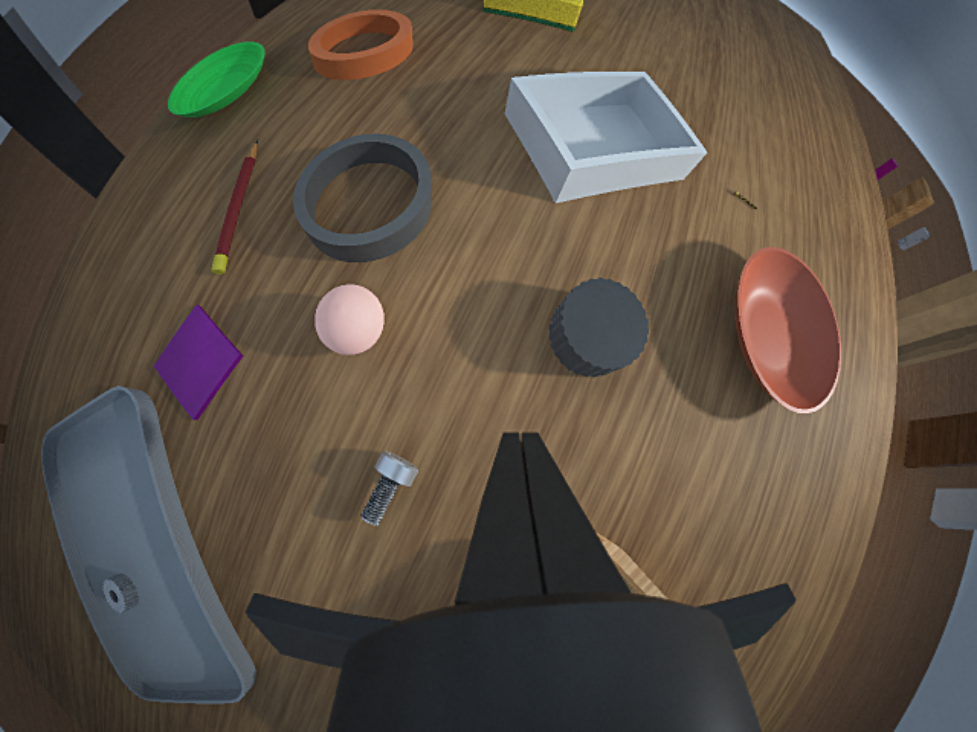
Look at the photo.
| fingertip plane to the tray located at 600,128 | 23 centimetres |
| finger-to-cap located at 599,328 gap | 11 centimetres |
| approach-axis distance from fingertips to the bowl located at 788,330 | 14 centimetres |
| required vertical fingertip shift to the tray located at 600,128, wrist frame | 14 centimetres up |
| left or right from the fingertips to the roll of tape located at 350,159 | left |
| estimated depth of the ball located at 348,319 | 19 centimetres |
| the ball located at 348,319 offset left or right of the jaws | 8 centimetres to the left |
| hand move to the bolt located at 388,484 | 7 centimetres to the left, 6 centimetres down, 5 centimetres forward |
